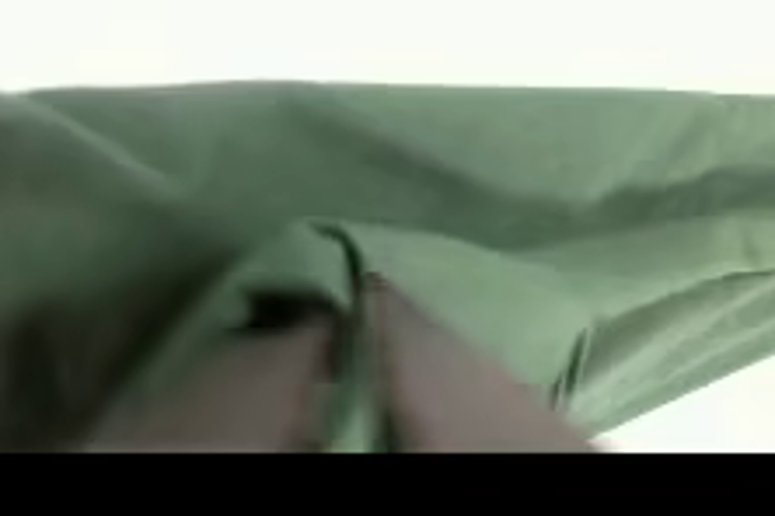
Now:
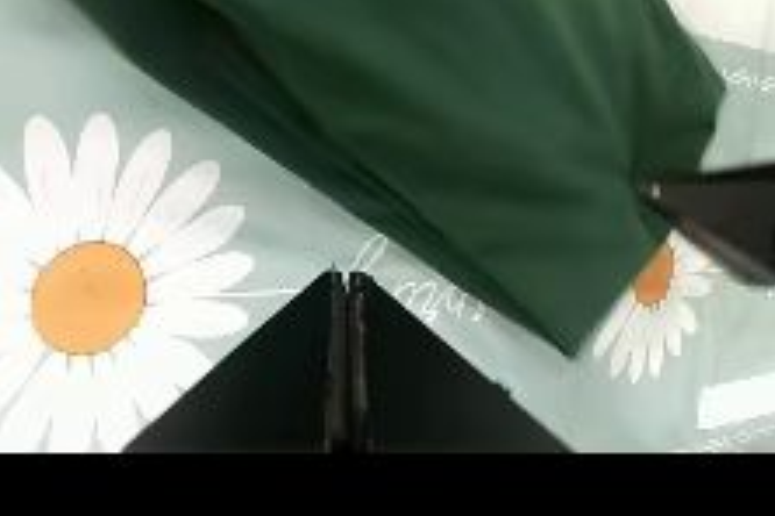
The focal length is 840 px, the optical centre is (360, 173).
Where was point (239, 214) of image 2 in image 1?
out of view
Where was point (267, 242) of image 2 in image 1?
out of view
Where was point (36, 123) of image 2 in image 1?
out of view
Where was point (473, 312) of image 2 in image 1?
out of view
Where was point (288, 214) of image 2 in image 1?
out of view
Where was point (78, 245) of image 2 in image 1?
out of view
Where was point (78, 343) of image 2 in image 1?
out of view
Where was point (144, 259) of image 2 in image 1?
out of view
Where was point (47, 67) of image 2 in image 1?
out of view
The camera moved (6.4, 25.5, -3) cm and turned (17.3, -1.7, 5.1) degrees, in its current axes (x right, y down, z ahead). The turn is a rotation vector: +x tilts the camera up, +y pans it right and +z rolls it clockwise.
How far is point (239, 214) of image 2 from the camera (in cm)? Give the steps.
Same point in image 1: out of view, so can't triangulate
Depth: about 30.1 cm
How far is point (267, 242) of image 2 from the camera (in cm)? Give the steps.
Same point in image 1: out of view, so can't triangulate
Depth: about 30.9 cm
